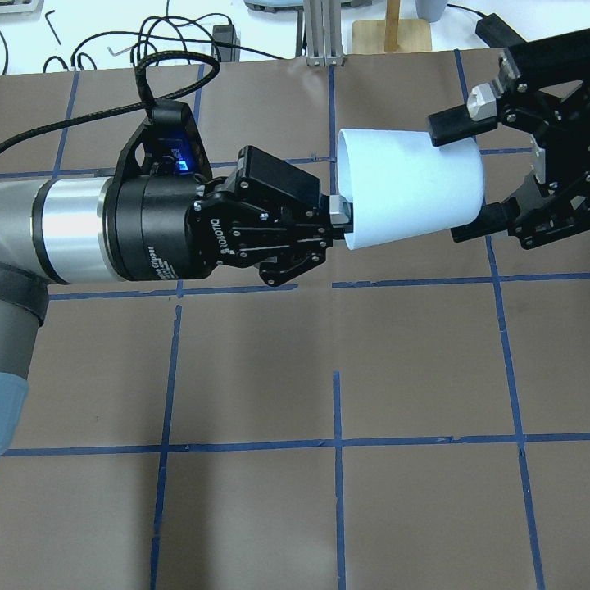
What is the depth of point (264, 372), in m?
0.830
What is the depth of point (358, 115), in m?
1.020
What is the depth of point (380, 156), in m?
0.348
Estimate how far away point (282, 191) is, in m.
0.361
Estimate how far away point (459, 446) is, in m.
0.775
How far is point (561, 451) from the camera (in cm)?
76.3
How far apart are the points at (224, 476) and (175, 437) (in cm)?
8.9
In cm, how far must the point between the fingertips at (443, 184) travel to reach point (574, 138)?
8.2
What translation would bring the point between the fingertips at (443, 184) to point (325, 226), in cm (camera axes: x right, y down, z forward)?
-7.7, 2.5, 1.9
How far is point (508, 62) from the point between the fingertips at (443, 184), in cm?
8.7
